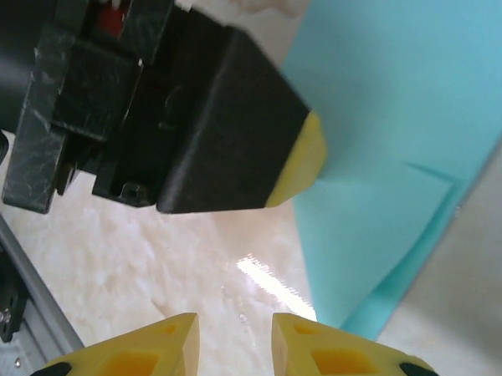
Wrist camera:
- With 3 cm more along my pointing direction, would I still be short of the turquoise sheet at pixel 400,77?
- yep
- vertical distance from gripper axis to the turquoise sheet at pixel 400,77 (end-effector frame) in cm?
- 6.2 cm up
- Checking alignment with the turquoise sheet at pixel 400,77: does the arm go left or right?
- right
